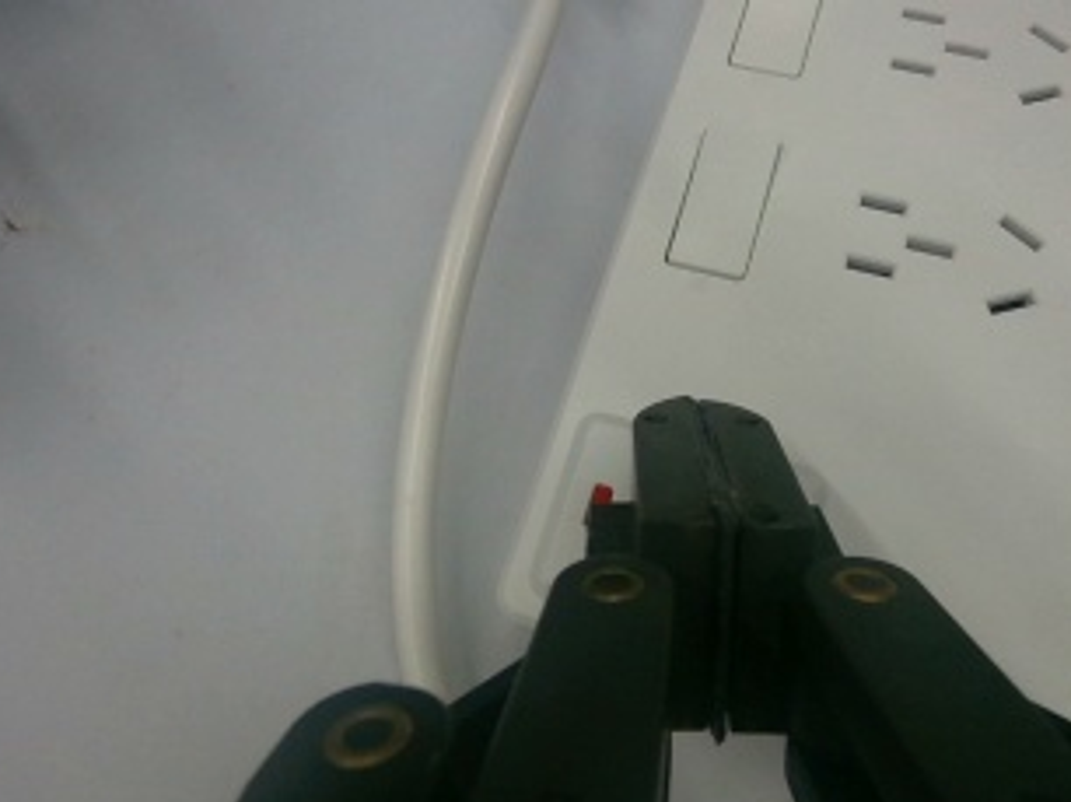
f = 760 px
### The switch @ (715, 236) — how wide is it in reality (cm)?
~1.3 cm

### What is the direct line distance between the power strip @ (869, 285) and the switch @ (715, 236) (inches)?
~1.0 in

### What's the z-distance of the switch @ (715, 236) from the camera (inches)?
~5.1 in

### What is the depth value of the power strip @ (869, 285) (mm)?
~125 mm

